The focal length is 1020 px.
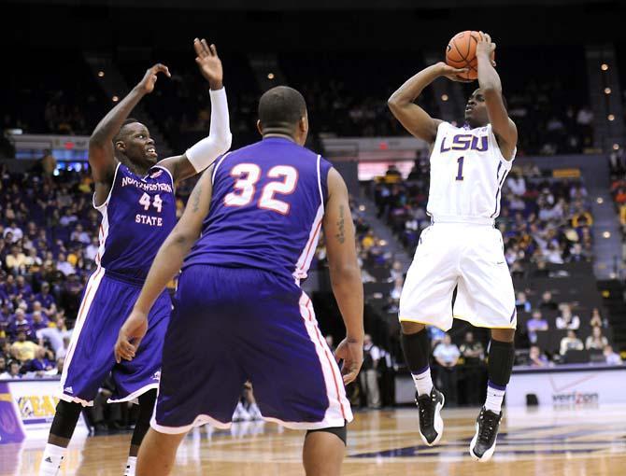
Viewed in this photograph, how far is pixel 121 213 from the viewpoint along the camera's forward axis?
7137 millimetres

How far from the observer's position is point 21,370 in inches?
641

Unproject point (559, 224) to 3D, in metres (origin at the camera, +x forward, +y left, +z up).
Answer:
(27.36, -6.62, 0.36)

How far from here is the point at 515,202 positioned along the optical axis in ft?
92.6

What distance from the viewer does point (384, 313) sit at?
2181 centimetres

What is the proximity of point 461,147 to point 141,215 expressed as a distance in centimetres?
237

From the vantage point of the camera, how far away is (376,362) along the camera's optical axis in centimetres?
2091

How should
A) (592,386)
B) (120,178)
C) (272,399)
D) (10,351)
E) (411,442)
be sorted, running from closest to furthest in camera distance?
(272,399) < (120,178) < (411,442) < (10,351) < (592,386)

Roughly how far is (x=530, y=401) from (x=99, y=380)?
1437 centimetres

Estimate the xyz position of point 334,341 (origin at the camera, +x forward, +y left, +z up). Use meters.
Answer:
(23.47, -0.51, -2.38)

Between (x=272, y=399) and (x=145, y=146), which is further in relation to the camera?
(x=145, y=146)

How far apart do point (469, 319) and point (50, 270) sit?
14436 millimetres

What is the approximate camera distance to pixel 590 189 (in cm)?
3019

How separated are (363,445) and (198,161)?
5.93m

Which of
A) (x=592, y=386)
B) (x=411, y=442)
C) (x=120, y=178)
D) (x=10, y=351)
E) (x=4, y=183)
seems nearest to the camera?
(x=120, y=178)

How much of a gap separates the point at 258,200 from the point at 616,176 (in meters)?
27.2

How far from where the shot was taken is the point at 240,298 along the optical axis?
4.52 metres

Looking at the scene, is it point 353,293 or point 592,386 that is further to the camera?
point 592,386

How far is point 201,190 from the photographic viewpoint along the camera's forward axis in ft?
16.0

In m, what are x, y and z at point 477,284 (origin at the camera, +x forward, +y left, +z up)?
(7.26, -1.18, -0.33)

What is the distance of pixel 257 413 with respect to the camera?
19297 millimetres

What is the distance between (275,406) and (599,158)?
2822cm

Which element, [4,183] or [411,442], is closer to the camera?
[411,442]
